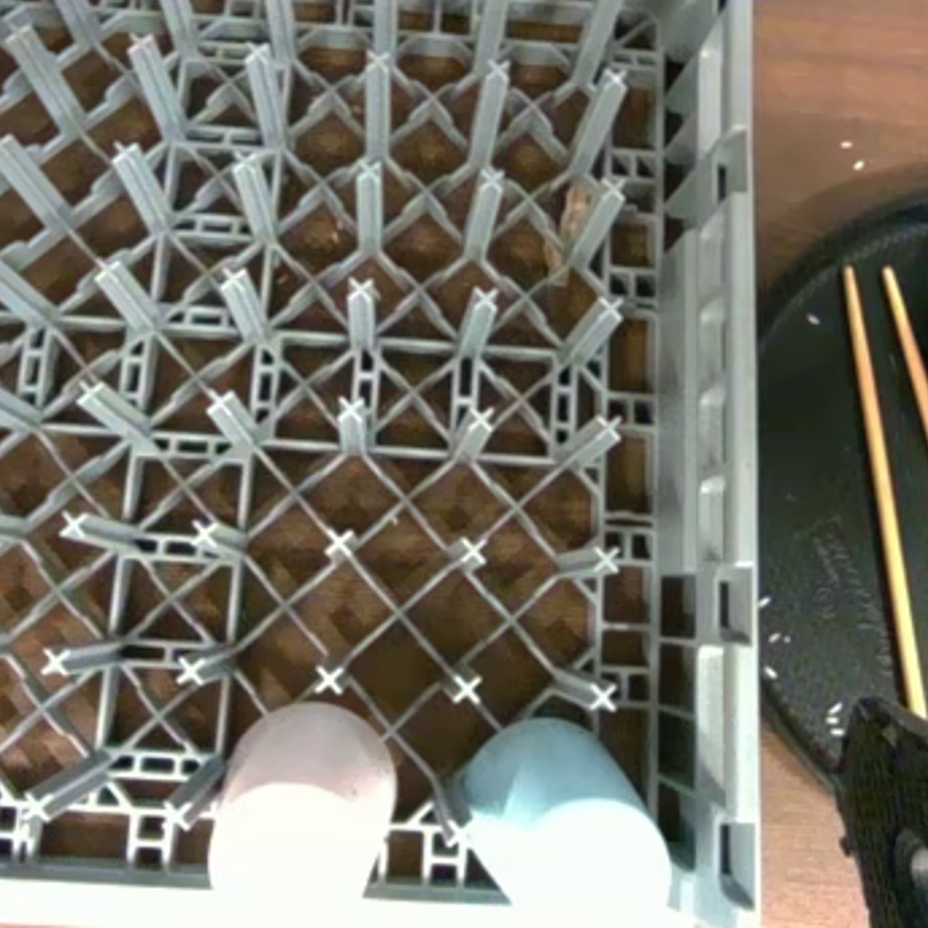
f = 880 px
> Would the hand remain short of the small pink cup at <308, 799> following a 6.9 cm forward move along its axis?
yes
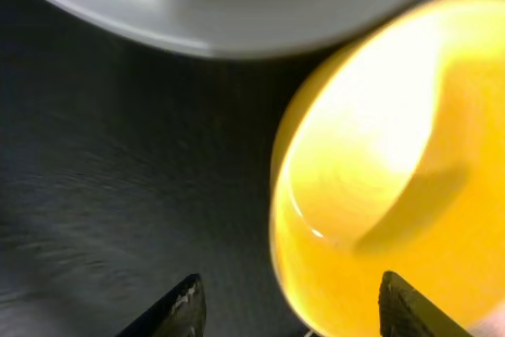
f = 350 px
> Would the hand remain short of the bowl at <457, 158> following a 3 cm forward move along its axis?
yes
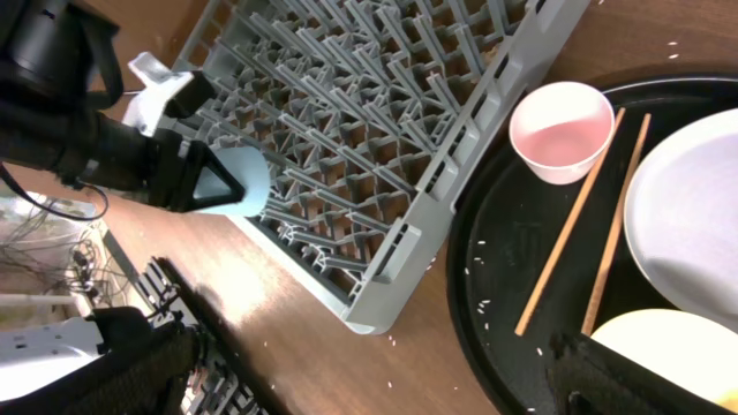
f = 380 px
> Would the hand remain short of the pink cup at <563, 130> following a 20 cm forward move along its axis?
yes
